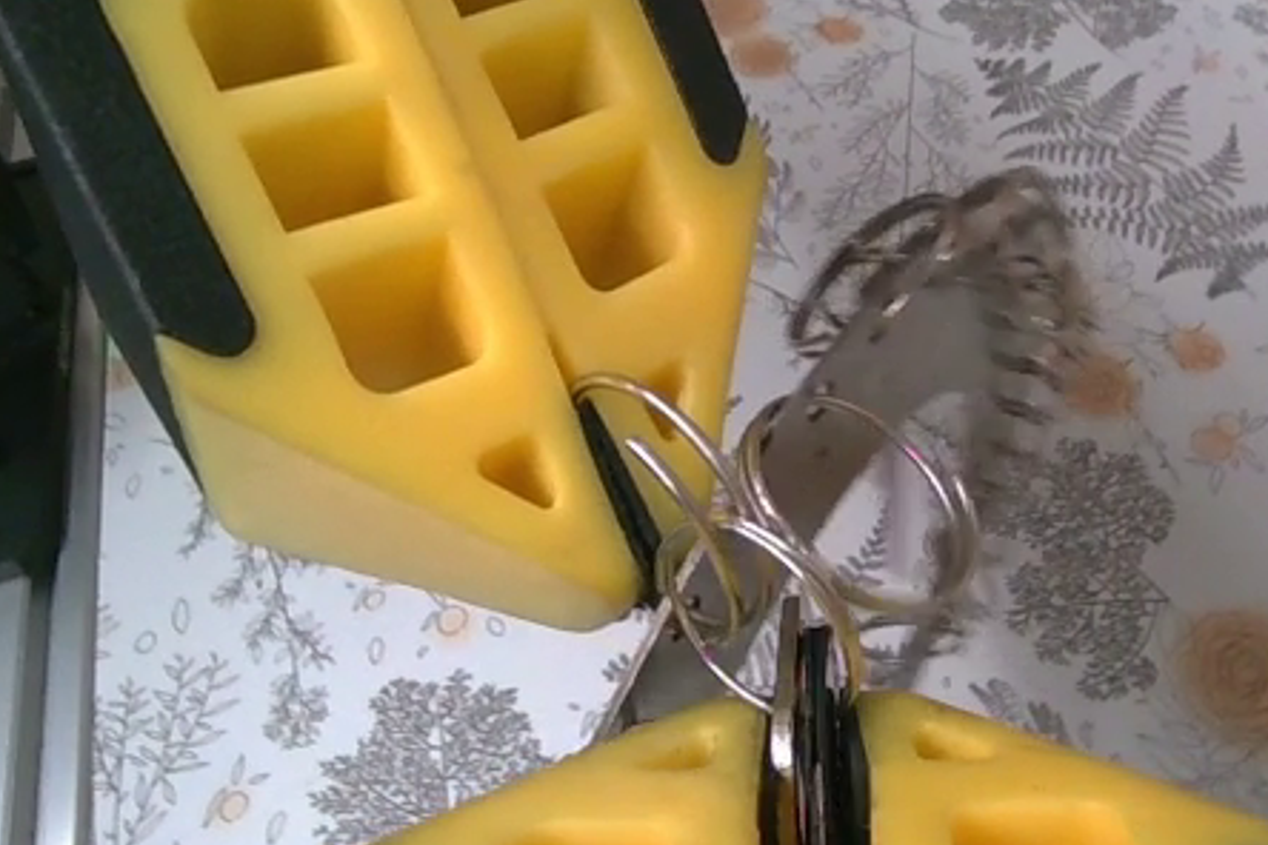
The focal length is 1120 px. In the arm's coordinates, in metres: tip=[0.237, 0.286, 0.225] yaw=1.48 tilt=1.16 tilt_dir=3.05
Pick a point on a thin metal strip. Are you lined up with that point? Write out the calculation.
Thin metal strip: at (798, 840)
Where the gripper would land, going straight down: (813, 746)
Offset right in the image ≈ -0.001 m
Offset up in the image ≈ -0.009 m
Image right, in the arm's axes = (cos(yaw), sin(yaw)) = (cos(1.48), sin(1.48)) = (0.091, 0.996)
Image up, in the arm's axes = (-sin(yaw), cos(yaw)) = (-0.996, 0.091)
Move = offset right × image right + offset up × image up = -0.001 × (0.091, 0.996) + (-0.009) × (-0.996, 0.091) = (0.009, -0.002) m
New position = tip + move = (0.237, 0.286) + (0.009, -0.002) = (0.246, 0.284) m
Length of the move = √(0.009² + (-0.002)²) = 0.009 m
Lined up (within 0.02 m)? 0.009 < 0.02, so yes
